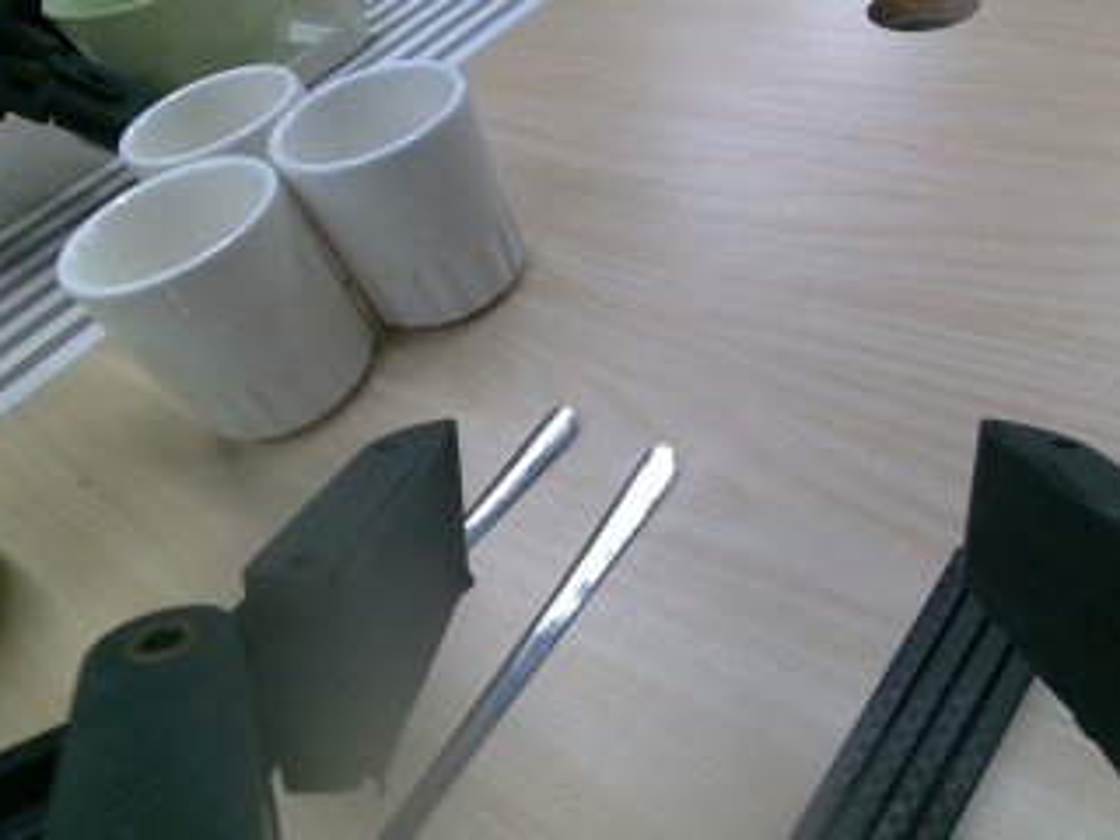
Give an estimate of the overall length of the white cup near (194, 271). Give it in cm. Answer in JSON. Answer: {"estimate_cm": 8.6}
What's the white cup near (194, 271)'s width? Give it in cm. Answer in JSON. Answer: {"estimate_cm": 5.7}
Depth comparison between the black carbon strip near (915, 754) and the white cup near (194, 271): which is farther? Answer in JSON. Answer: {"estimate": "white cup"}
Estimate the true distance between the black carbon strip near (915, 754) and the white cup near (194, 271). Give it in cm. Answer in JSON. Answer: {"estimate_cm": 20.4}
